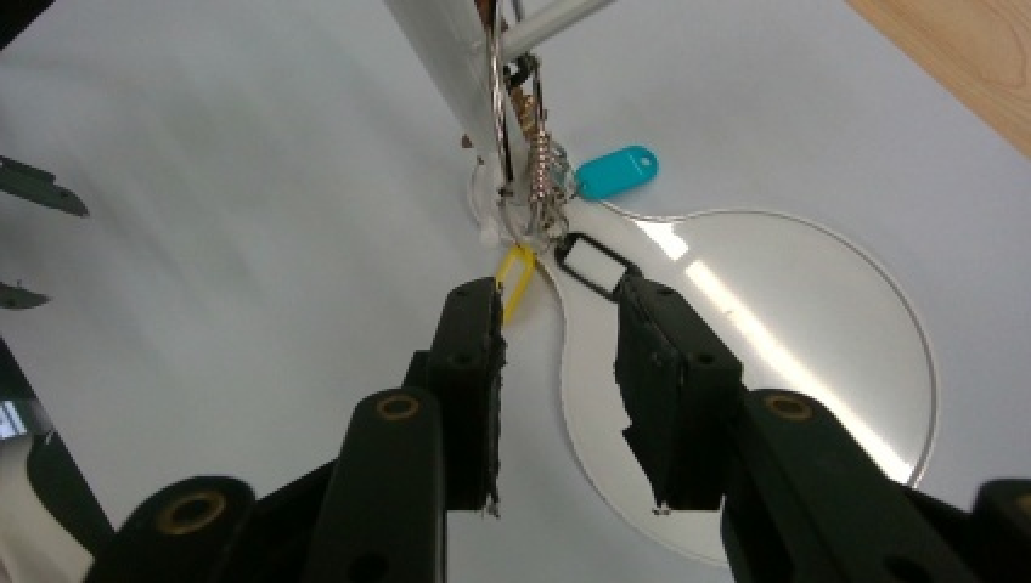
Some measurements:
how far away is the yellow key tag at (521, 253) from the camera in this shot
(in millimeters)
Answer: About 282 millimeters.
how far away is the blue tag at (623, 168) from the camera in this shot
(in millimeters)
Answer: About 271 millimeters.
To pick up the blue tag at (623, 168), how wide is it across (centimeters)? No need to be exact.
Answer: Looks like 2 centimeters.
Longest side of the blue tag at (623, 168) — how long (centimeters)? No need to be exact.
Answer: 4 centimeters.
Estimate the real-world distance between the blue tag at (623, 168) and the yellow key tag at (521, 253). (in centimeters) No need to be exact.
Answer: Approximately 7 centimeters.
